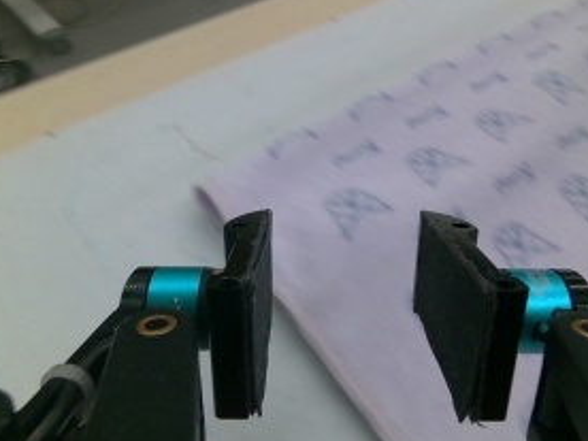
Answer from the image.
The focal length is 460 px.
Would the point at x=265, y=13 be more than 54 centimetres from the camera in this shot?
No
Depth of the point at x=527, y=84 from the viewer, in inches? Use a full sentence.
Seen from the camera, the point at x=527, y=84 lies at a depth of 11.5 inches.
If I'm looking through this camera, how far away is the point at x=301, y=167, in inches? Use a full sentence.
The z-distance from the camera to the point at x=301, y=167 is 9.5 inches.
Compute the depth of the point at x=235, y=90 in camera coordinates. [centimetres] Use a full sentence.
The point at x=235, y=90 lies at roughly 27.5 centimetres from the camera.
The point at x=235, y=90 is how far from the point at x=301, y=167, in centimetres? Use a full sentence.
The 3D distance between the point at x=301, y=167 and the point at x=235, y=90 comes to 7.1 centimetres.
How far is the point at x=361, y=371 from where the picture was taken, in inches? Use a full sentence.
The point at x=361, y=371 sits 7.0 inches from the camera.
